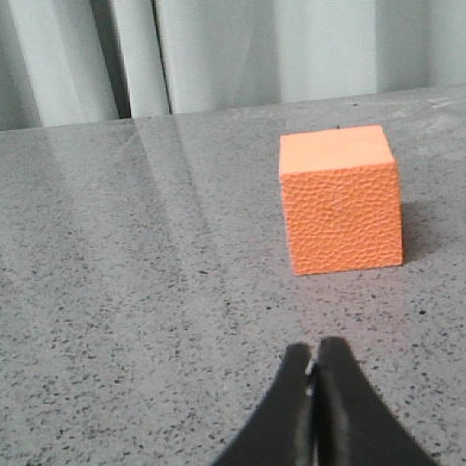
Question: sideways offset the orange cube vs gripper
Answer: right: 0.7 cm

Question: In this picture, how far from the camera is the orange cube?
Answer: about 28.7 cm

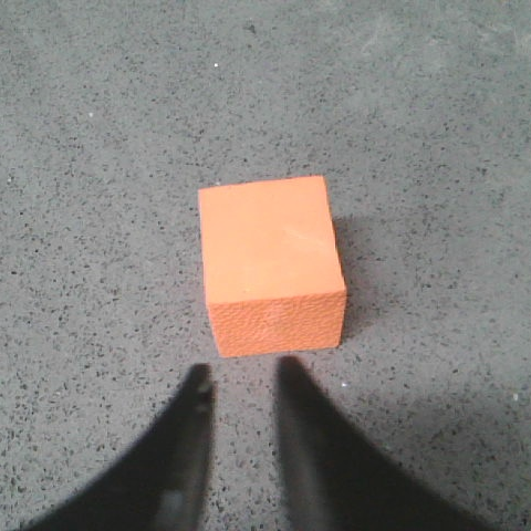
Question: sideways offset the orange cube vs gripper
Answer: right: 0.9 cm

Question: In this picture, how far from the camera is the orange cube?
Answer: about 22.5 cm

